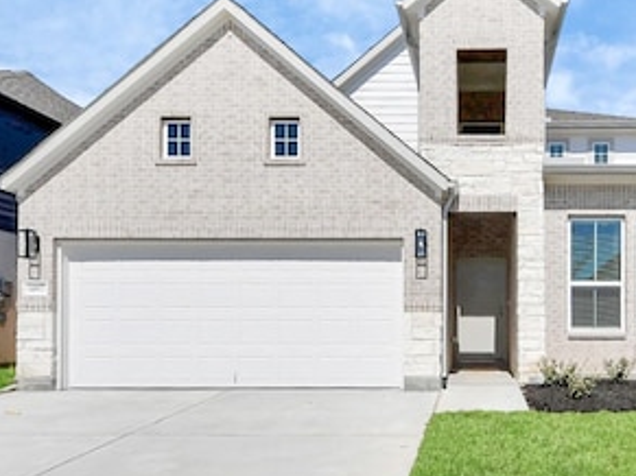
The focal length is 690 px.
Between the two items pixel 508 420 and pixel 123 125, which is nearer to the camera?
pixel 508 420

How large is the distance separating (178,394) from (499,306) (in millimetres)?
6907

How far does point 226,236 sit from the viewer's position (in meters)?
12.1

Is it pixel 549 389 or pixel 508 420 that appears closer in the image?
pixel 508 420

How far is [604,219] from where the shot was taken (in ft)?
39.1

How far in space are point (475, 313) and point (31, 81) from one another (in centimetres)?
1650

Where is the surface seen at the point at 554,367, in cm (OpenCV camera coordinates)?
(402, 222, 1110)

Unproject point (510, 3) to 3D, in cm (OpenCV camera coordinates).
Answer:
(351, -427, 1223)

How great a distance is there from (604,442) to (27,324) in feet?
31.7

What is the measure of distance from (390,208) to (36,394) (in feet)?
21.1

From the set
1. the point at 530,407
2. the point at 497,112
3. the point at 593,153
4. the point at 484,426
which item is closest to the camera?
the point at 484,426

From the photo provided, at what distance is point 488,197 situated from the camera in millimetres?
12115

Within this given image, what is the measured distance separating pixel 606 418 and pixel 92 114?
9.52 metres

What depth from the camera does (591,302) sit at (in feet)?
38.8

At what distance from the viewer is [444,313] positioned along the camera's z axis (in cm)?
1132

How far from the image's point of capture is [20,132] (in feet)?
65.9

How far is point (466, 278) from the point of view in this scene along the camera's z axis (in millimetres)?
14761

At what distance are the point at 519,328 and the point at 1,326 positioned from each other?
13.3 meters

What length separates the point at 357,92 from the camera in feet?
60.6

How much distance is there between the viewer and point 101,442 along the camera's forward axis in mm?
8242

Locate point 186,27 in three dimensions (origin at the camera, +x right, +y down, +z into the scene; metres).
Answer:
(-2.00, -3.42, 12.19)

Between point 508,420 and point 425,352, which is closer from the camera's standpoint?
point 508,420

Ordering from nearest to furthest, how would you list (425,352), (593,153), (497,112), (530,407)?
(530,407), (425,352), (497,112), (593,153)
